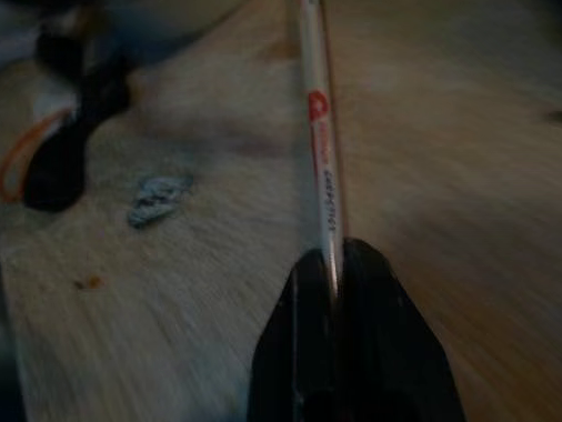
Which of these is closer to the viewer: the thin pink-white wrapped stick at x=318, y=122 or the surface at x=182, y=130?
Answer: The thin pink-white wrapped stick at x=318, y=122.
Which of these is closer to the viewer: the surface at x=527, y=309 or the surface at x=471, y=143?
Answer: The surface at x=527, y=309.
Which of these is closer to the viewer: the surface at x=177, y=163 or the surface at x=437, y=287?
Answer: The surface at x=437, y=287.
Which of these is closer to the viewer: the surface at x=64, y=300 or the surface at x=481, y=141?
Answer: The surface at x=481, y=141.
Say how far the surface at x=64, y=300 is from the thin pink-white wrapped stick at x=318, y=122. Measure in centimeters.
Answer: 8.9 cm.
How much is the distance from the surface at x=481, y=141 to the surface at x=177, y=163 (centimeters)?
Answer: 9.1 cm.
